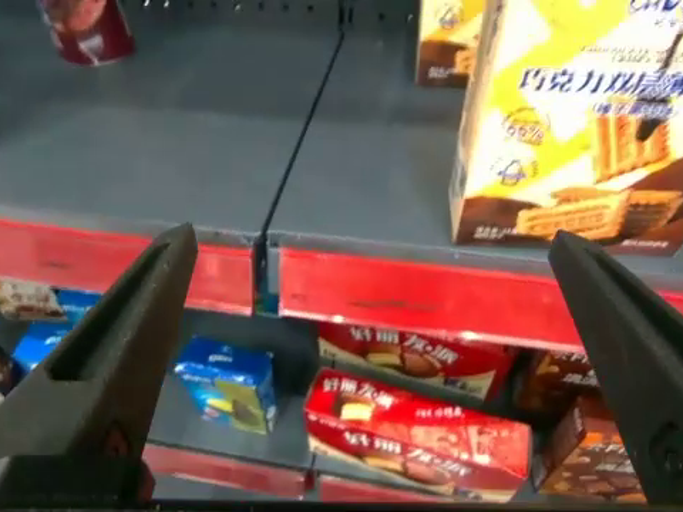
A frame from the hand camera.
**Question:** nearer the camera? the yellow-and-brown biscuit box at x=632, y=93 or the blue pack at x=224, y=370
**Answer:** yellow-and-brown biscuit box

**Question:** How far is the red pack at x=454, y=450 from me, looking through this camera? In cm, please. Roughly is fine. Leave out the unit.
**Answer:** 49

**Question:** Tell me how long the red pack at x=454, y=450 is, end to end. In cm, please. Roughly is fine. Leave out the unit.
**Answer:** 24

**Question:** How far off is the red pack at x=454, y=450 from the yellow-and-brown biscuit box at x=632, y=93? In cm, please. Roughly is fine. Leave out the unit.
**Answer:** 41

